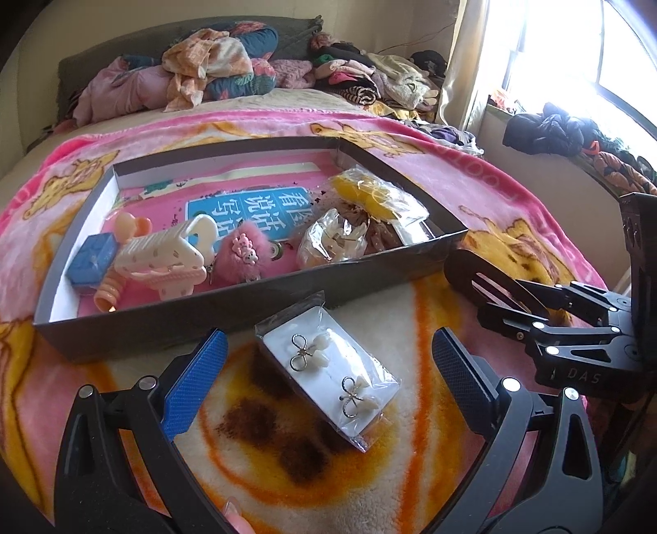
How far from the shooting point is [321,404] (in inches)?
3.81

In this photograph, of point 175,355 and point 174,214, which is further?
point 174,214

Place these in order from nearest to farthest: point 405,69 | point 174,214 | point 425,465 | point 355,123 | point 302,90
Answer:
1. point 425,465
2. point 174,214
3. point 355,123
4. point 302,90
5. point 405,69

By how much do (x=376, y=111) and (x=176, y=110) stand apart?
116.2cm

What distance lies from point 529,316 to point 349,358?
114mm

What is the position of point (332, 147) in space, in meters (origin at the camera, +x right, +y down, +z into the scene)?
(0.006, -0.154, 0.319)

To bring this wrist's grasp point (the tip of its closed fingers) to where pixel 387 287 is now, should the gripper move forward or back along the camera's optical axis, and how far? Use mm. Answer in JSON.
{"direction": "forward", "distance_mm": 37}

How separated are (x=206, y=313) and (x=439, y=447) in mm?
138

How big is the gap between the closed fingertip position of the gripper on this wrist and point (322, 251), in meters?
0.044

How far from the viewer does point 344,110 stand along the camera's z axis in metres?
0.786

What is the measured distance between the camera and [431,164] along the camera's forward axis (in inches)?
16.23

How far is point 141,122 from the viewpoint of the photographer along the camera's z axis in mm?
588

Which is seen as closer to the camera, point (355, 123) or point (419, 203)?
point (419, 203)

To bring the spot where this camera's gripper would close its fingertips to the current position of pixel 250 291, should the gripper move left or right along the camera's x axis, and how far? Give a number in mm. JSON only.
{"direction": "left", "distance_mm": 35}

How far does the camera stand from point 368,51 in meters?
1.713

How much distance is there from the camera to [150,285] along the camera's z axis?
5.11 inches

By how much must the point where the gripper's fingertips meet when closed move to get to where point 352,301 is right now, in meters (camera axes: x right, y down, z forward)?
(0.016, -0.010, 0.027)

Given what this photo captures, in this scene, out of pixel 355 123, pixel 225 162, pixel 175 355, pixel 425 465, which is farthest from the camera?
pixel 355 123

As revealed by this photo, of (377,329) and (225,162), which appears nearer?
(377,329)

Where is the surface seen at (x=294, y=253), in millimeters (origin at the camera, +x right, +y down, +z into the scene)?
(-24, -6, 179)

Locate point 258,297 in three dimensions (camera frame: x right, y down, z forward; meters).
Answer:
(-0.033, 0.017, 0.115)

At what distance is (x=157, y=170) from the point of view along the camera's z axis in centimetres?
23.3

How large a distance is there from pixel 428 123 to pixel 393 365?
1.724 metres

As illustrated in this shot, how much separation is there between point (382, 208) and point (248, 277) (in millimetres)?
99

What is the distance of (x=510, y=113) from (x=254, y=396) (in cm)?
208.5

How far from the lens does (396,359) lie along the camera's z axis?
13.2cm

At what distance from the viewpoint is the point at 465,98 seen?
1.271 metres
